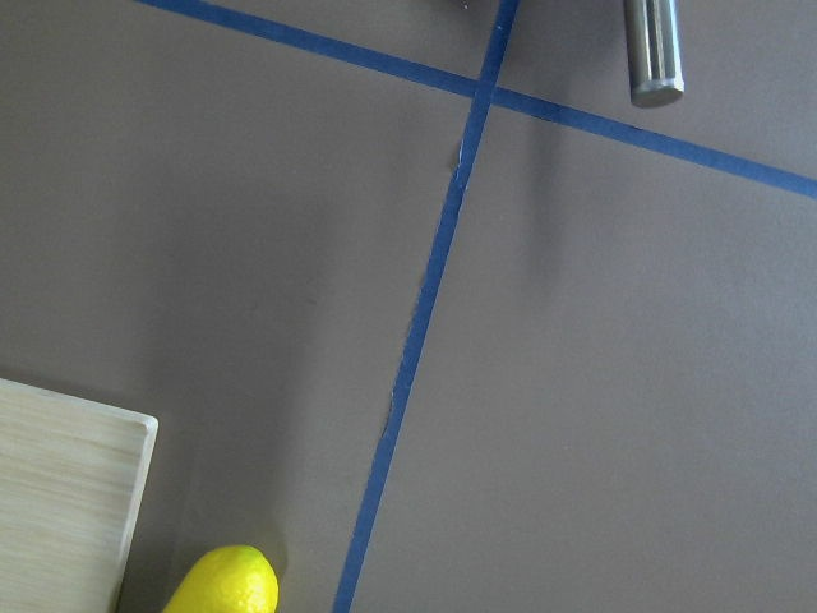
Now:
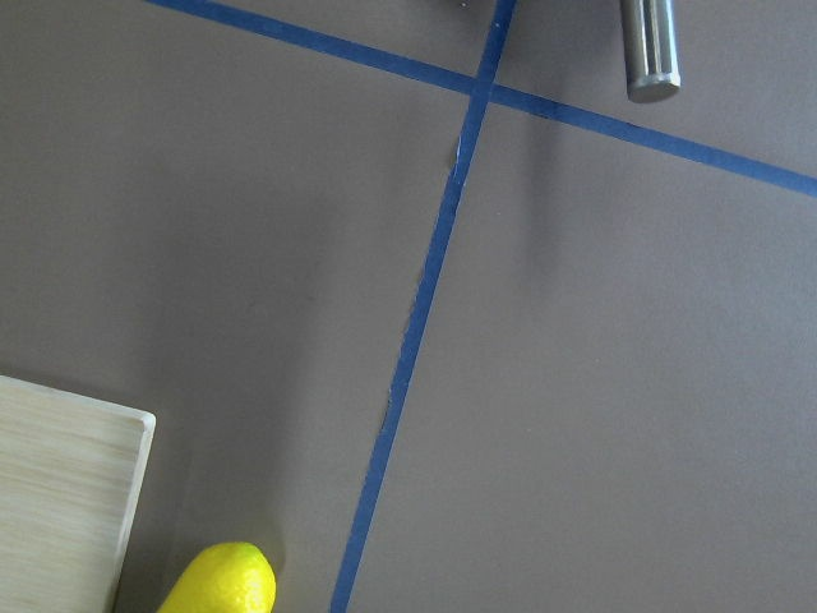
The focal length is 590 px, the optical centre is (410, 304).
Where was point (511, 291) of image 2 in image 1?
[513, 294]
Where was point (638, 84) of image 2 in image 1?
[642, 89]
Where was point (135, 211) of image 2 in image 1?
[137, 214]
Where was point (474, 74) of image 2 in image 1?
[476, 77]
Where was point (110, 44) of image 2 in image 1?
[111, 47]
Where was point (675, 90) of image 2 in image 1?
[679, 94]
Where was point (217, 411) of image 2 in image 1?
[219, 415]
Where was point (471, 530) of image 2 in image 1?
[473, 533]
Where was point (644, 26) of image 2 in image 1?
[647, 30]
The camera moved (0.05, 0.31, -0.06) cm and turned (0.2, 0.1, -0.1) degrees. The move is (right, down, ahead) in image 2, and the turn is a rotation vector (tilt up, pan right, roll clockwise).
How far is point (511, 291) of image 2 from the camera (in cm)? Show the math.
In image 1: (513, 294)
Lens distortion: small
With the camera's turn undone = (513, 294) rotated by (-0.2, -0.1, 0.1) degrees = (512, 296)
Disparity in y = 296 - 291 = 5 px, too small to triangulate
Depth by eye ≈ 34.2 cm
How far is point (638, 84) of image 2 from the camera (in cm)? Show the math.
In image 1: (642, 89)
Lens distortion: small
With the camera's turn undone = (642, 89) rotated by (-0.2, -0.1, 0.1) degrees = (641, 92)
Disparity in y = 92 - 84 = 8 px, too small to triangulate
Depth by eye ≈ 22.5 cm
